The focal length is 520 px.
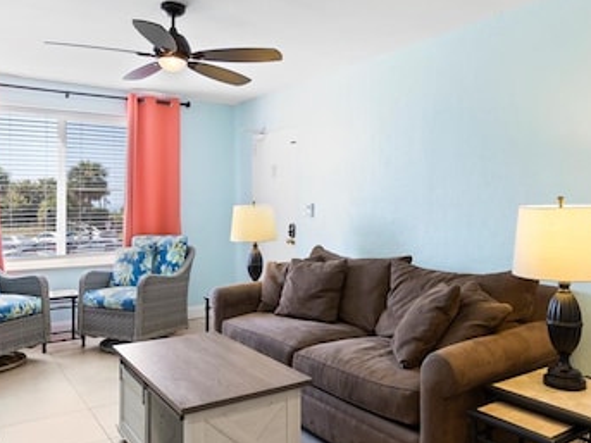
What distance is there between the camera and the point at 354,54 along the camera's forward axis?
13.3 feet

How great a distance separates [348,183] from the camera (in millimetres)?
4427

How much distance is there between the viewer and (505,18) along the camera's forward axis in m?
3.12

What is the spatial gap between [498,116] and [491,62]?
35 centimetres

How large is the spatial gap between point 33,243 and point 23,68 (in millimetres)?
1678

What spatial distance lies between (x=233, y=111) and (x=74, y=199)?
78.8 inches

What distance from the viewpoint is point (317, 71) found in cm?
462

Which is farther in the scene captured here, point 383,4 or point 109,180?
point 109,180

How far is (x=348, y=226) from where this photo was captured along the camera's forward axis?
443 cm

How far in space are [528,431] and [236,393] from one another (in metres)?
1.14

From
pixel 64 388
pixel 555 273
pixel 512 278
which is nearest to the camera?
pixel 555 273

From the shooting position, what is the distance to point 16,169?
5074mm

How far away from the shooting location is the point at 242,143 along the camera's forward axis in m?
6.03

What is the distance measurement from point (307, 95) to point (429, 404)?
11.3 ft

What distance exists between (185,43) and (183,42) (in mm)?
19

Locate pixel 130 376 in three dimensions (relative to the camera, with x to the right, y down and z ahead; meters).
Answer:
(-0.87, 0.82, 2.81)

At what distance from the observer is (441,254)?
355 centimetres

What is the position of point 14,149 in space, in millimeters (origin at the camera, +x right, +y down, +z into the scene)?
(-2669, -693, 5051)

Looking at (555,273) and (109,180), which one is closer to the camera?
(555,273)

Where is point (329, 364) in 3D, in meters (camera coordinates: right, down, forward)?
(0.18, 0.75, 2.75)

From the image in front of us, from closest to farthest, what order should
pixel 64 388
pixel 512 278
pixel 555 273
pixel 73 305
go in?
1. pixel 555 273
2. pixel 512 278
3. pixel 64 388
4. pixel 73 305

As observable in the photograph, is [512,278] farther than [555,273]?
Yes

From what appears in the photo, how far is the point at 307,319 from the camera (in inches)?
141
